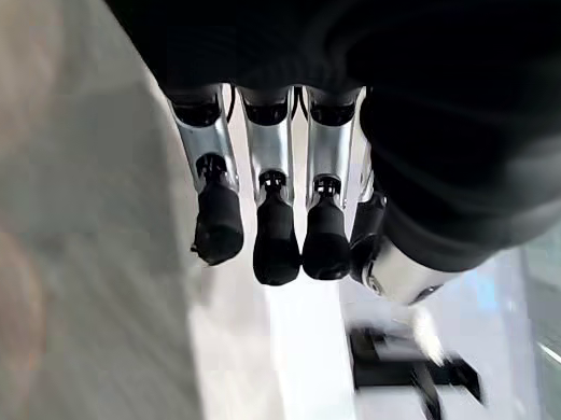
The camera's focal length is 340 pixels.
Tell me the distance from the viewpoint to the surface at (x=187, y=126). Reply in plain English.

Along the camera's viewing axis, the surface at (x=187, y=126) is 12.0 centimeters out.

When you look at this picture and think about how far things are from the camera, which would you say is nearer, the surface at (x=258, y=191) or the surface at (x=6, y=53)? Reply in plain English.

In the depth comparison of the surface at (x=258, y=191) and the surface at (x=6, y=53), the closer one is the surface at (x=258, y=191).

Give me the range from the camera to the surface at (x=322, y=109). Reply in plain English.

The distance between the lens and the surface at (x=322, y=109) is 11.8 centimeters.

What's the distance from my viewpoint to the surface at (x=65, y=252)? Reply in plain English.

In this image, the depth of the surface at (x=65, y=252) is roughly 15.8 centimeters.

